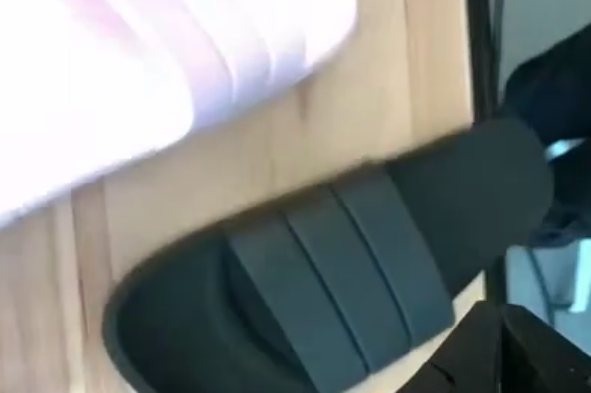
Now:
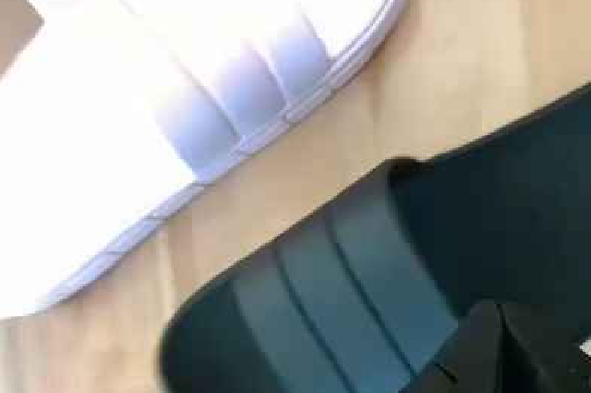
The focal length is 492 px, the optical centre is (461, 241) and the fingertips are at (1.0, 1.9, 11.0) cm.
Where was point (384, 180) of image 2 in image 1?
[384, 169]
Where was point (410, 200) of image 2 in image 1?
[401, 185]
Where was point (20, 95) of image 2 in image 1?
out of view
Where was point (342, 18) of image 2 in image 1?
[314, 47]
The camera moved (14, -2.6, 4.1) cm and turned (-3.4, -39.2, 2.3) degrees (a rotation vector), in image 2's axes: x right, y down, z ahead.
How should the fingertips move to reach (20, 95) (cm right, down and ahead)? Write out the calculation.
Match in image 1: out of view, so can't triangulate
Estimated depth ≈ 22.7 cm
Right of the camera ≈ -20.7 cm
Down from the camera ≈ -6.8 cm
Offset = (right, down, depth) - fingertips = (-20.7, -6.8, 22.7) - (1.0, 1.9, 11.0) = (-21.7, -8.7, 11.7) cm
Between the fingers? no
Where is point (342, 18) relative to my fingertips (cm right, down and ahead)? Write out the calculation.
Match in image 1: (314, 47)
Lens distortion: small
Without the rotation = (314, 47) rotated by (3.4, 39.2, -2.3) degrees = (657, 4)
Parallax in x = 657 - 342 = 315 px
Pixels from centre = 657 - 461 = 196 px
Depth = (focal length × move right - pixels from centre × move ahead) / parallax = (492 × 14 - 196 × 4.1) / 315 = (6888 - 803.6) / 315 = 6084.4 / 315 = 19.3 cm
Right of the camera = (x - centre x) × depth / focal length = (342 - 461) × 19.3 / 492 = -4.7 cm
Down from the camera = (y - centre y) × depth / focal length = (18 - 241) × 19.3 / 492 = -8.7 cm
Offset = (right, down, depth) - fingertips = (-4.7, -8.7, 19.3) - (1.0, 1.9, 11.0) = (-5.7, -10.6, 8.3) cm
Between the fingers? no
